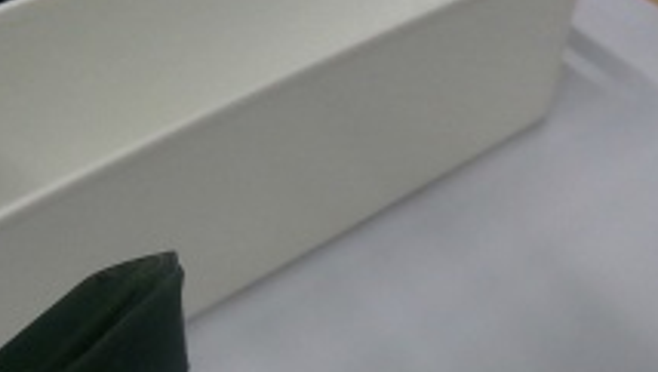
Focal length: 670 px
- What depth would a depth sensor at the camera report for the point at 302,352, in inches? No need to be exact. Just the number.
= 10
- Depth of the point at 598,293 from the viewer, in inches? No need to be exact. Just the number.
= 10
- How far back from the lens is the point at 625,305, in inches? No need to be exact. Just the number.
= 9
